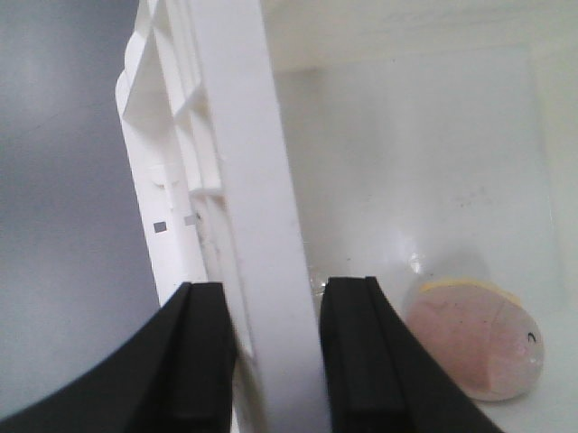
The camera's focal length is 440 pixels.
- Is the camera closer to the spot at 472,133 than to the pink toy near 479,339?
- No.
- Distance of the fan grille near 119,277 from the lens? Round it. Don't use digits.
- Not in frame.
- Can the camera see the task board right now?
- No.
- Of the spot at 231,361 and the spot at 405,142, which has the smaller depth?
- The spot at 231,361.
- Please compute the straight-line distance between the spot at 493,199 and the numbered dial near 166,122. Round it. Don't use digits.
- Can't see any numbered dial.
